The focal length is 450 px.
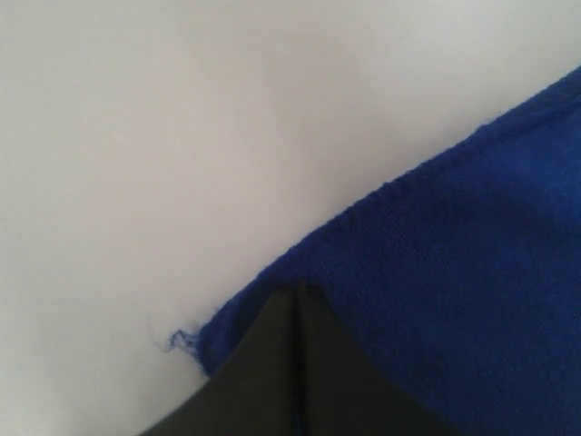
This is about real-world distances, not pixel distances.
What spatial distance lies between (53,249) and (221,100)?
0.235ft

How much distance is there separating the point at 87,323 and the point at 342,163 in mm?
93

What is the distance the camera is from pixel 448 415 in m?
0.121

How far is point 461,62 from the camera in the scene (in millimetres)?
164

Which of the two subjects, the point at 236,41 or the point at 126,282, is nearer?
the point at 126,282

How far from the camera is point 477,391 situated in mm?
122

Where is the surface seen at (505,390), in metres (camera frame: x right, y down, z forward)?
(0.059, 0.052, 0.122)

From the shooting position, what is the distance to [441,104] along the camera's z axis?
0.158m

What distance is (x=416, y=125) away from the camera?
15.4cm

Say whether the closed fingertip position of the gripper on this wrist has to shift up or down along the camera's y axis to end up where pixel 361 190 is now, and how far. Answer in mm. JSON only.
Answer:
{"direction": "up", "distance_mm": 34}

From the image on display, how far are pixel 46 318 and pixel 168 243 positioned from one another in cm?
4.1

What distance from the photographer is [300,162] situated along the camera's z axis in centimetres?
14.8

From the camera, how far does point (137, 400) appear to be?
129mm

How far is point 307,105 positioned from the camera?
155mm

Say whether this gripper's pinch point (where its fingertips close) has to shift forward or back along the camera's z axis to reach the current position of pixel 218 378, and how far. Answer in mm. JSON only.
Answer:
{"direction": "back", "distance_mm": 45}

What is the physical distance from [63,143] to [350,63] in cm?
10.2

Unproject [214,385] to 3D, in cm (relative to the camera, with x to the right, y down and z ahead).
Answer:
(-1.2, 3.0, 7.2)

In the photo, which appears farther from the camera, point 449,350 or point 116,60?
point 116,60

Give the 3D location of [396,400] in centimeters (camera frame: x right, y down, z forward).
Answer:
(1.6, 3.0, 6.8)

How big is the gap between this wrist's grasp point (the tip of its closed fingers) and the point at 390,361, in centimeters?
3.0

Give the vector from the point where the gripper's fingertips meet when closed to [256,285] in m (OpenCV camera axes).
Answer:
(-0.011, -0.006, 0.011)

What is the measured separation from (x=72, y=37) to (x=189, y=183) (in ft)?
0.229

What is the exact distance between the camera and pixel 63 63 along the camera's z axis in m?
0.157

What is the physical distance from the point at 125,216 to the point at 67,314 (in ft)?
0.108

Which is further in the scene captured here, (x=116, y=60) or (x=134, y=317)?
(x=116, y=60)
